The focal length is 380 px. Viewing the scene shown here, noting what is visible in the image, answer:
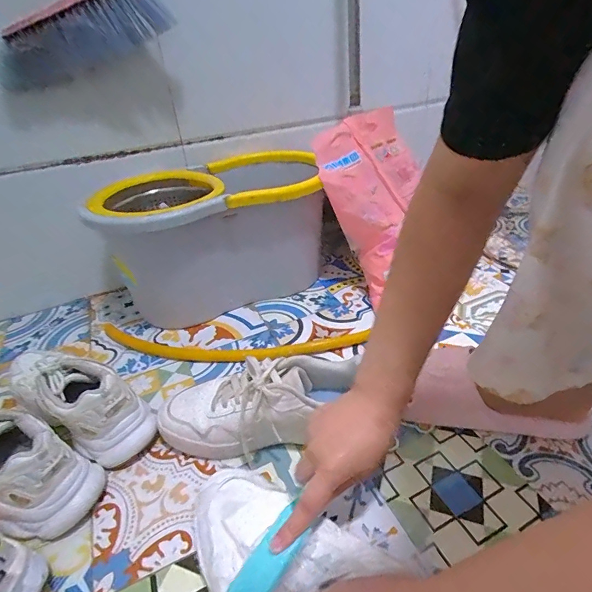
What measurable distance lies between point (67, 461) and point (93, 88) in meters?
0.65

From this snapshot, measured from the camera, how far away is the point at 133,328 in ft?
2.34

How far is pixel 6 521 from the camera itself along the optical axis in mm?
416

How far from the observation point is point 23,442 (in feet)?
1.52

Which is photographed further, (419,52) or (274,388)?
(419,52)

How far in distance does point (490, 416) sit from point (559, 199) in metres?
0.32

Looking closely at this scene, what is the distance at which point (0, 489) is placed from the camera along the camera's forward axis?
38.9 cm

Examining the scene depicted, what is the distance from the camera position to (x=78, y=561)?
1.309ft

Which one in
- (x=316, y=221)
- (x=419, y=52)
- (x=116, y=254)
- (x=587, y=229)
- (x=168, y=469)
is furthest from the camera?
(x=419, y=52)

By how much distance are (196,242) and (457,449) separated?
461 millimetres

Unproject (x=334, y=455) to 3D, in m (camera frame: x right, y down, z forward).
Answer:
(0.034, 0.143, 0.345)

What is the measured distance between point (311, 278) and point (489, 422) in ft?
1.34

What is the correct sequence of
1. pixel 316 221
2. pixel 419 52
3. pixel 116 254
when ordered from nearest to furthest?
pixel 116 254, pixel 316 221, pixel 419 52

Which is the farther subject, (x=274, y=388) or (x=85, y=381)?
(x=85, y=381)

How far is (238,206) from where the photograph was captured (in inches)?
23.63

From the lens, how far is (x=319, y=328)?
673mm

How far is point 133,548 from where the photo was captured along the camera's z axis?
40.3 cm

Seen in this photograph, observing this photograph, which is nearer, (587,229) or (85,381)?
(587,229)

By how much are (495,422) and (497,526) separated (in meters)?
0.13

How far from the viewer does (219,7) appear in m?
0.95

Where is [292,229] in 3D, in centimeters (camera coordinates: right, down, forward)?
(-0.5, -11.9, 68.8)

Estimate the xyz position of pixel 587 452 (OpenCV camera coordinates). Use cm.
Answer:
(33.9, 18.2, 44.5)

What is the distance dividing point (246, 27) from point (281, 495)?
120.2 cm
